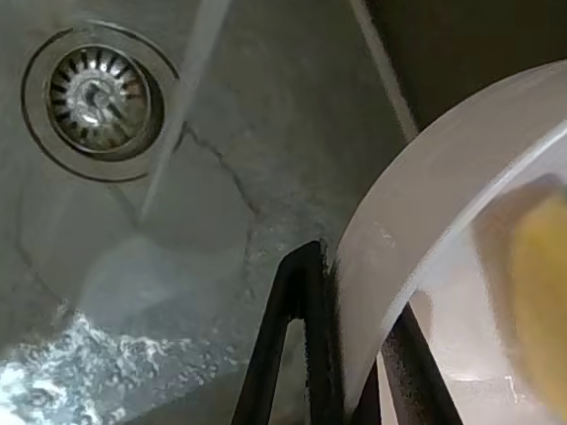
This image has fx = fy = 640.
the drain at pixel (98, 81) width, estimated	0.105 meters
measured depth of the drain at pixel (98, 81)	0.472 meters
